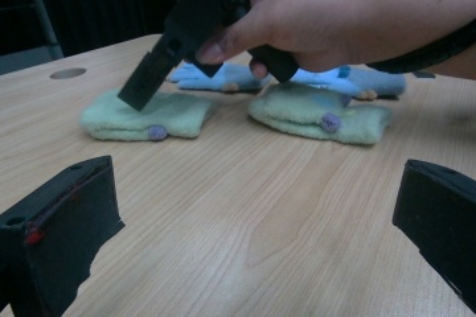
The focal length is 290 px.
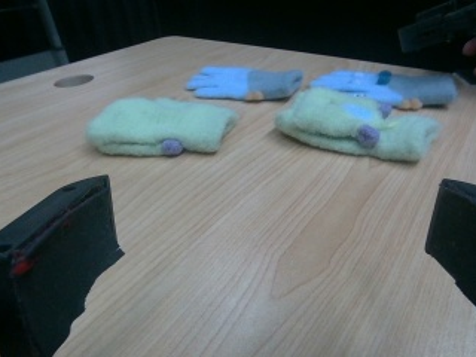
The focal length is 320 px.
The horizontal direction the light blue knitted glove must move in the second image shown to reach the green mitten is right.
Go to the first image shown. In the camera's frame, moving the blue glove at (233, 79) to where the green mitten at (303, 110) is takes 5.8 centimetres to the right, 5.1 centimetres down and 9.2 centimetres back.
